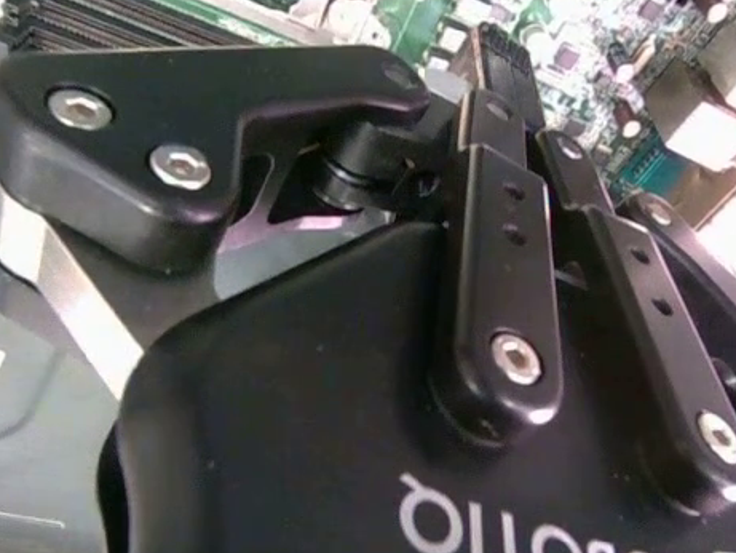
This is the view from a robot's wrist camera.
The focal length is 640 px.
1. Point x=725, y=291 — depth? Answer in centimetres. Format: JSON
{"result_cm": 9.9}
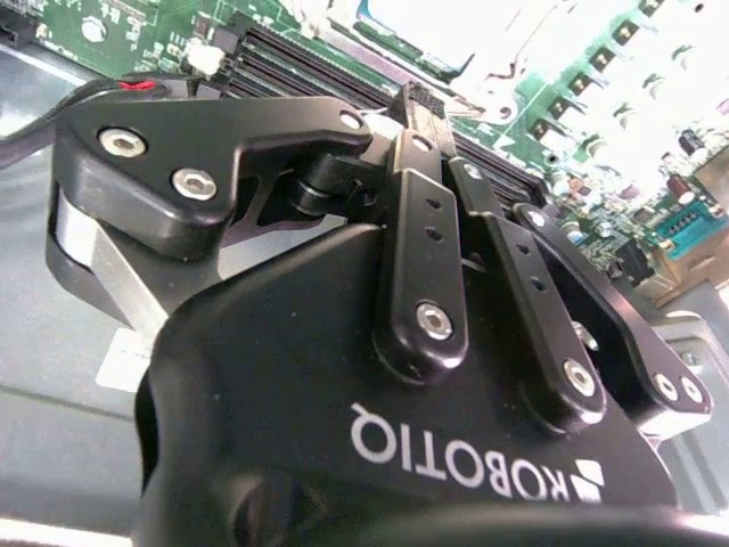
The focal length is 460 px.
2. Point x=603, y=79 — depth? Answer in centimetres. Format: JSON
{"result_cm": 16.4}
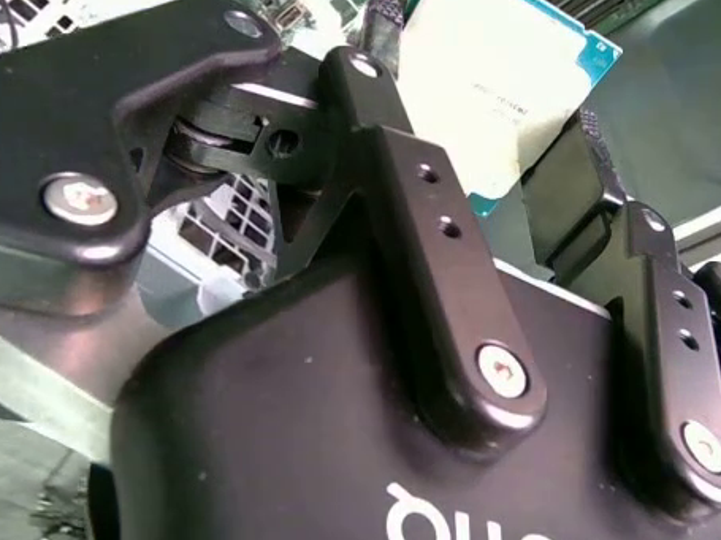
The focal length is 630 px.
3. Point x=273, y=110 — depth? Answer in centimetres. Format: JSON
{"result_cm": 9.7}
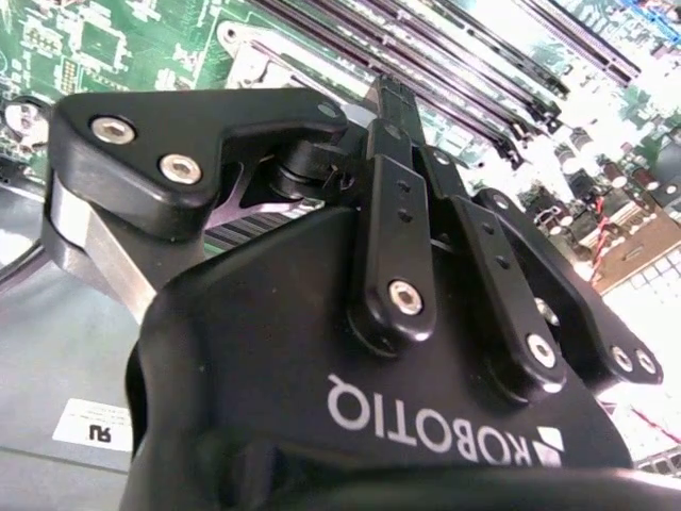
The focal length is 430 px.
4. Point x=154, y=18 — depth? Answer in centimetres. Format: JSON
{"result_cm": 16.3}
